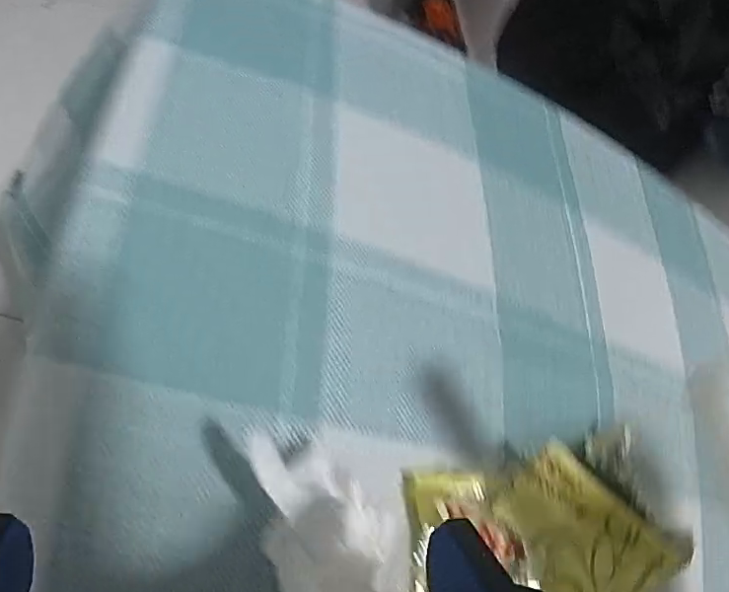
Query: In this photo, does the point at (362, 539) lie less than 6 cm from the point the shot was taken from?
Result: No
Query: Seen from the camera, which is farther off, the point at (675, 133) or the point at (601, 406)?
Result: It's the point at (675, 133).
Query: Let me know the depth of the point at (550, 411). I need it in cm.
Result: Close to 22.6 cm.
